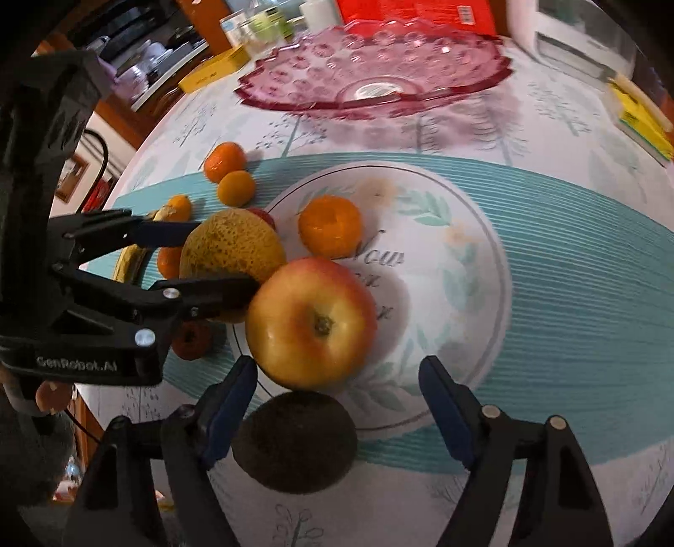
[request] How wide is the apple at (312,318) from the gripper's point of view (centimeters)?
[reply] roughly 5.9 centimeters
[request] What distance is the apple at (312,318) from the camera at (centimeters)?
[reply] About 10.7 centimeters from the camera.
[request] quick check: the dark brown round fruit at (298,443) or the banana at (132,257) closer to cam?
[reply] The dark brown round fruit is nearer.
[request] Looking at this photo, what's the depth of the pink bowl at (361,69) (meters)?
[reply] Roughly 0.240 meters from the viewpoint.
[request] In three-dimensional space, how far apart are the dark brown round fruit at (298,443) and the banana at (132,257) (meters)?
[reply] Somewhere around 0.259 meters.
